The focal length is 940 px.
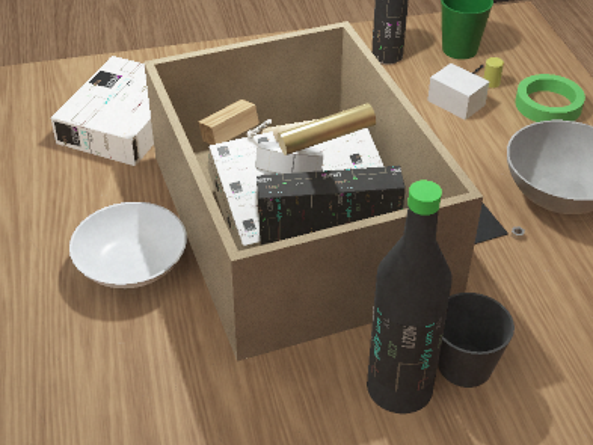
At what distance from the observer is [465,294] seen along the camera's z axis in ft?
3.56

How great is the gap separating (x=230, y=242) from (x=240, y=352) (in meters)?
0.16

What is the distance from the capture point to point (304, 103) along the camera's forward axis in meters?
1.40

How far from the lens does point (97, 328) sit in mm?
1144

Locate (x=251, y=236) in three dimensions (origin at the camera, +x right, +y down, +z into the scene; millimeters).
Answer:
(-57, 17, 1176)

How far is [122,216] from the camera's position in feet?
4.10

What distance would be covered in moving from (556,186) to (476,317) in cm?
32.4

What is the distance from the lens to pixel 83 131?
135.9cm

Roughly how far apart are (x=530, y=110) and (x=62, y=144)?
2.344 feet

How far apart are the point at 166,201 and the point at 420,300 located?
50.0 centimetres

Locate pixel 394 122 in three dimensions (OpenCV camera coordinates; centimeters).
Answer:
(12.9, -13.1, 123.4)

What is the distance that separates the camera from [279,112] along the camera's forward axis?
4.565 ft

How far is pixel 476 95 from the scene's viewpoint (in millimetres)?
1435

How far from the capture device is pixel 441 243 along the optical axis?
3.601ft

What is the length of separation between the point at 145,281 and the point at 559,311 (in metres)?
0.51

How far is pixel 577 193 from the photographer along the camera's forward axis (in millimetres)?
1321

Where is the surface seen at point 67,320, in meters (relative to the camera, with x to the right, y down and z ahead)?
(-0.283, 0.121, 1.152)
